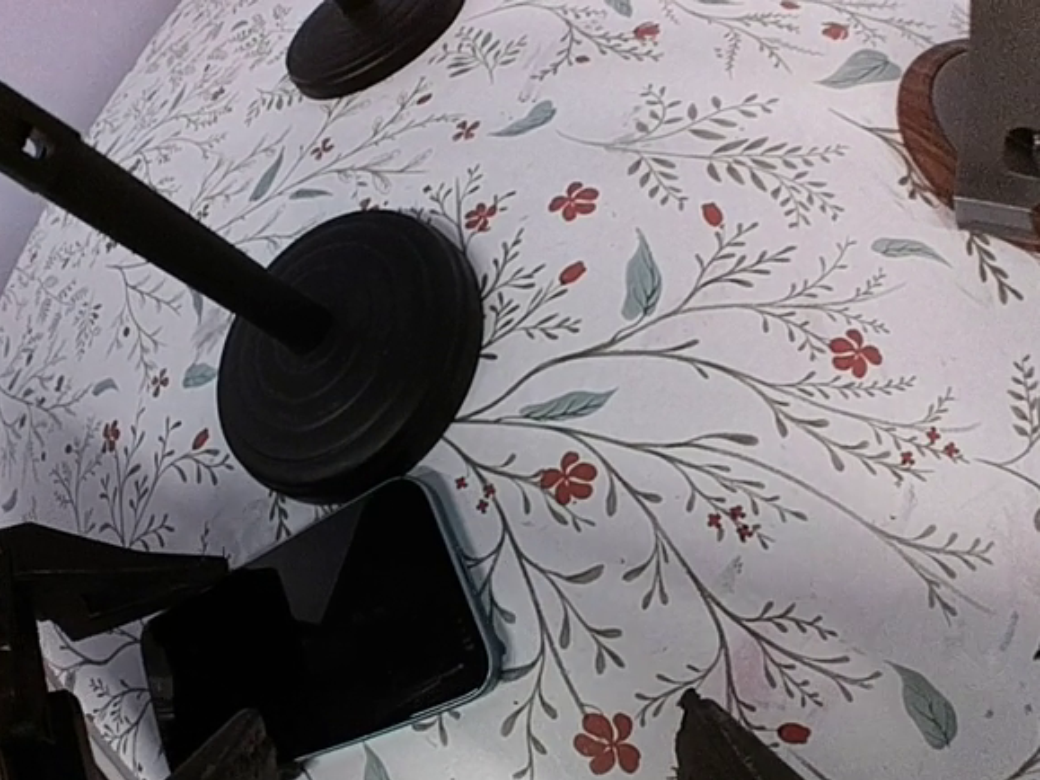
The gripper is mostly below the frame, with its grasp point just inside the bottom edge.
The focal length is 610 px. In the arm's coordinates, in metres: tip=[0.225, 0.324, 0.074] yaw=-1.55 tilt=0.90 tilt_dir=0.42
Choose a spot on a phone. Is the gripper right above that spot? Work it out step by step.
Phone: at (351, 633)
Going straight down, the gripper lands at: (585, 704)
Error right in the picture ≈ -0.071 m
Error up in the picture ≈ 0.021 m
Picture right, in the arm's axes = (cos(yaw), sin(yaw)) = (cos(-1.55), sin(-1.55)) = (0.021, -1.000)
Picture up, in the arm's axes = (-sin(yaw), cos(yaw)) = (1.000, 0.021)
Move = error right * picture right + error up * picture up = -0.071 * (0.021, -1.000) + 0.021 * (1.000, 0.021) = (0.020, 0.071) m
Target = tip + move = (0.225, 0.324) + (0.020, 0.071) = (0.245, 0.395) m
Distance to move = sqrt(0.020^2 + 0.071^2) = 0.074 m
Lined up (within 0.02 m)? 0.074 >= 0.02, so no
